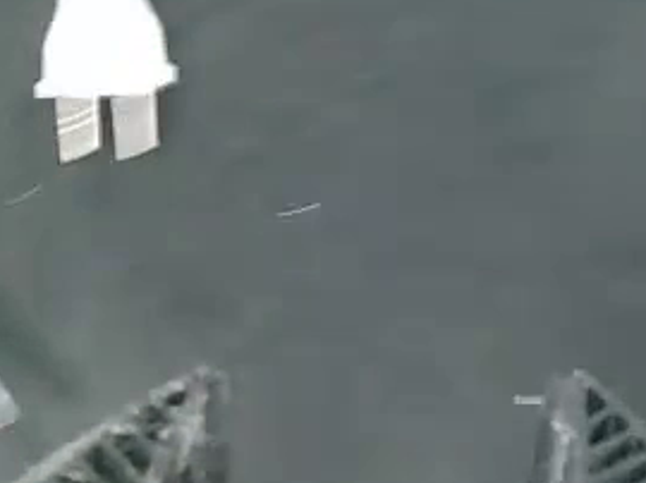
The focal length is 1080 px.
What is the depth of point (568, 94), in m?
0.258
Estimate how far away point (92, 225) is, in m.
0.245
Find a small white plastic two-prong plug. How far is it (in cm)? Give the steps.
Location: (106, 41)
Edges: (43, 55), (161, 24)
Size in pixels = √((161 − 43)² + (55 − 24)²) = 122 px
Actual size ≈ 2.7 cm
Depth = focal length × actual size / size in pixels = 1080 × 2.7 / 122 = 23.9 cm
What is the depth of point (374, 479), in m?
0.257
